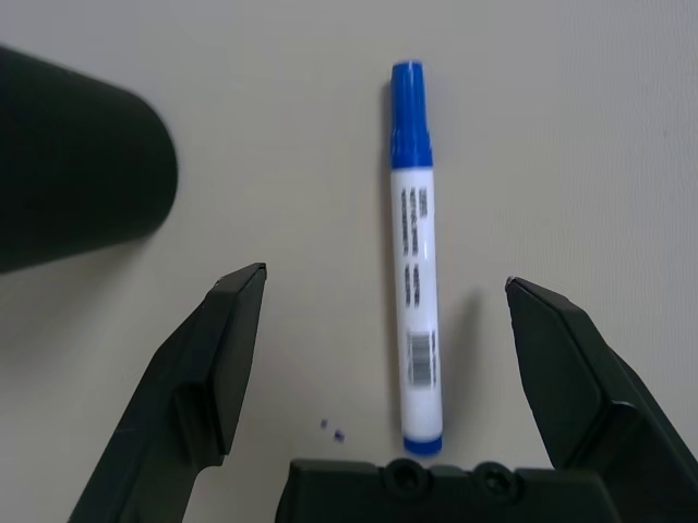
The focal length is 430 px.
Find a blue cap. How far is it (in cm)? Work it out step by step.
Pixel: (410, 146)
Edge pixels: (404, 62), (412, 167)
Span in the image = √((412 - 404)² + (167 - 62)²) = 105 px
Actual span ≈ 3.2 cm
Distance = focal length × actual span / span in the image = 430 × 3.2 / 105 = 13.1 cm
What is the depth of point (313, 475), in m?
0.061
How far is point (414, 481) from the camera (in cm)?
6.1
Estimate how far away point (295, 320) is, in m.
0.170
